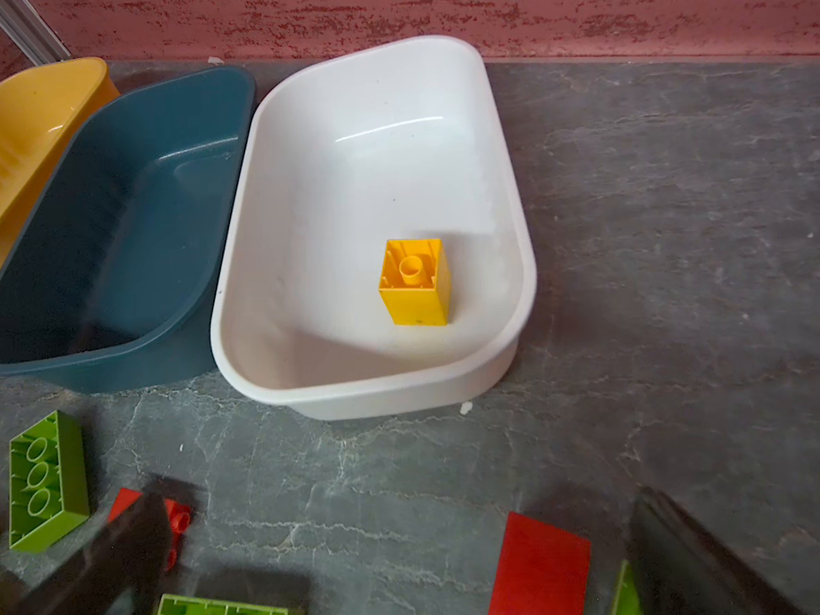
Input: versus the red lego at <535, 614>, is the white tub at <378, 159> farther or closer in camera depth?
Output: Farther
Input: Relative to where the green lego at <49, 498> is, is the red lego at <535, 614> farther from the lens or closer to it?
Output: Closer
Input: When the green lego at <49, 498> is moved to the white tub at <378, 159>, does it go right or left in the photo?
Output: Right
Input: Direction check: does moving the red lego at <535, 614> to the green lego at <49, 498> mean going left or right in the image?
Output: Left
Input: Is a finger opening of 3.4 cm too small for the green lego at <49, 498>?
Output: Yes
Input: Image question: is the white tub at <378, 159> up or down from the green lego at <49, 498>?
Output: Up
